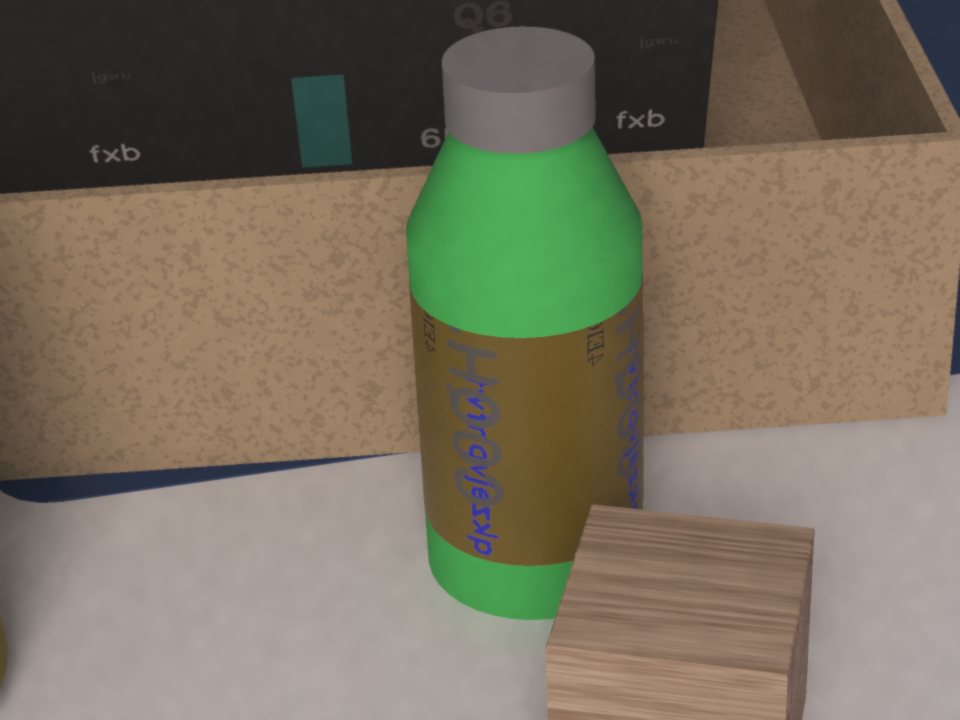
[request] 800 millimeters: is the block @ (x=682, y=620) farther than that from the camera?
A) No B) Yes
[reply] A
[request] quick q: the bottle @ (x=523, y=323) under 800 millimeters from the cam?
A) Yes B) No
[reply] A
[request] i need the depth for point (x=773, y=348)
A) 85 millimeters B) 527 millimeters C) 286 millimeters D) 156 millimeters
[reply] B
[request] Estimate the distance between the camera and point (x=493, y=338).
A) 445 millimeters B) 93 millimeters C) 204 millimeters D) 43 millimeters
[reply] A
[request] camera to point (x=447, y=649) distance pls
A) 2104 millimeters B) 782 millimeters C) 477 millimeters D) 1282 millimeters
[reply] C
[request] Work out whether point (x=75, y=426) or point (x=701, y=143) is the more distant one.
A) point (x=75, y=426) B) point (x=701, y=143)
[reply] B
[request] Range to point (x=862, y=310)?
A) 523 millimeters B) 302 millimeters
[reply] A
